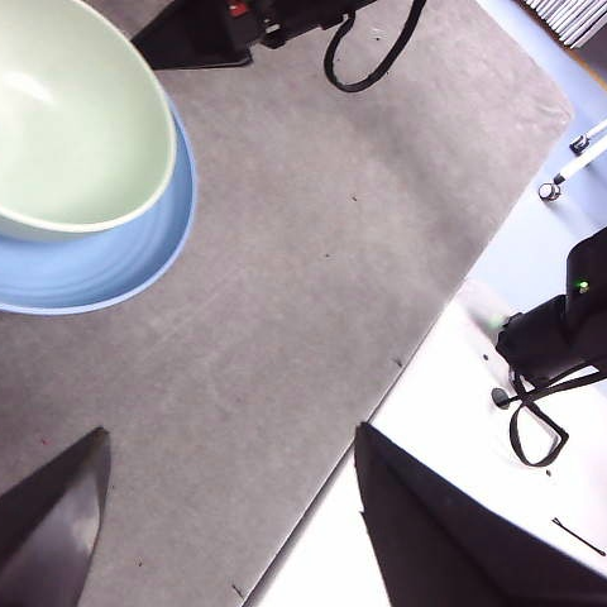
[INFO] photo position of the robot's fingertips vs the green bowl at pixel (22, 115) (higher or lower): lower
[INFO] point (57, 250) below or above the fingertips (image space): above
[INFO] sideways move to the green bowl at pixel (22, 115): 12.6 cm to the left
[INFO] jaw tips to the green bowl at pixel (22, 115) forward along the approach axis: 25.1 cm
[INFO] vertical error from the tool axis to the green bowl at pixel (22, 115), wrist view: 5.6 cm up
